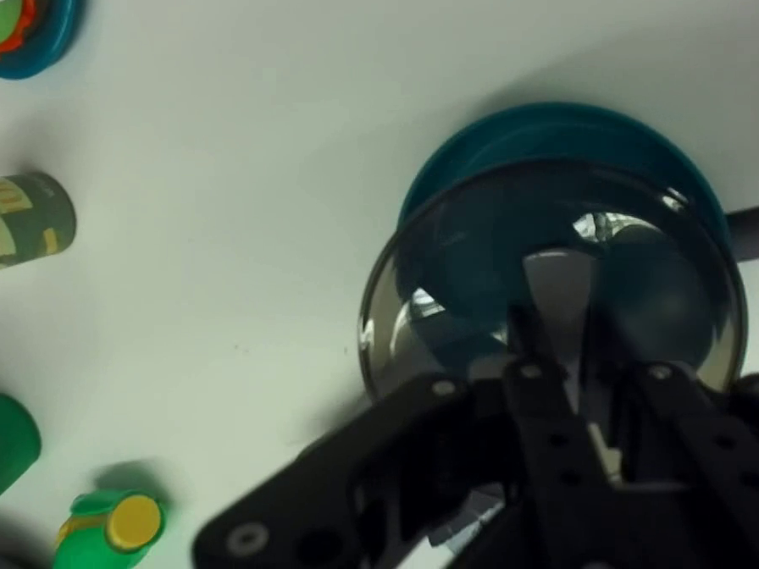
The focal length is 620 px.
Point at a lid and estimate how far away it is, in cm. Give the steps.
Pixel: (553, 237)
Endpoints: (369, 280), (737, 271)
Apparent size = √((737 − 369)² + (280 − 271)²) = 368 px
Physical size ≈ 10.0 cm
Depth = focal length × physical size ÷ apparent size = 620 × 10.0 ÷ 368 = 16.8 cm
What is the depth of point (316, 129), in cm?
25.0
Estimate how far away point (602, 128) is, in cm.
20.3
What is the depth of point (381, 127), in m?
0.240
